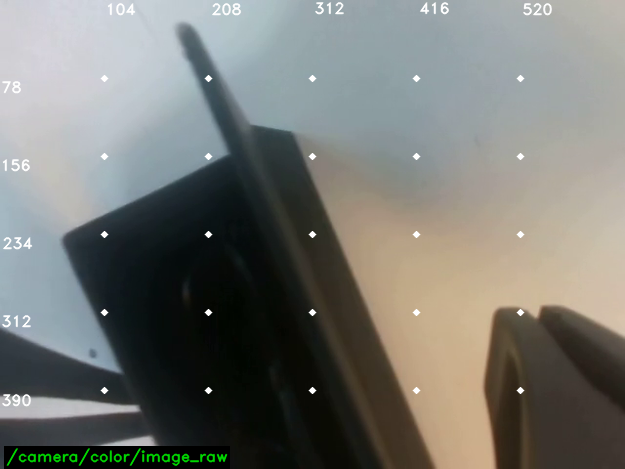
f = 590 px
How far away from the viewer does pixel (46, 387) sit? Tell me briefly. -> Approximately 186 mm.
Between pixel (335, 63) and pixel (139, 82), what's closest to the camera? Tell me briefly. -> The closer one is pixel (335, 63).
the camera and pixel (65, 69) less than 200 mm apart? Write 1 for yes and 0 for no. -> 0
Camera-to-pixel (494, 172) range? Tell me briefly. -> About 214 mm.
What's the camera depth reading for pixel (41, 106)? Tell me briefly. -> Depth: 285 mm.
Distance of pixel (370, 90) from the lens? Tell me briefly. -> Close to 225 mm.
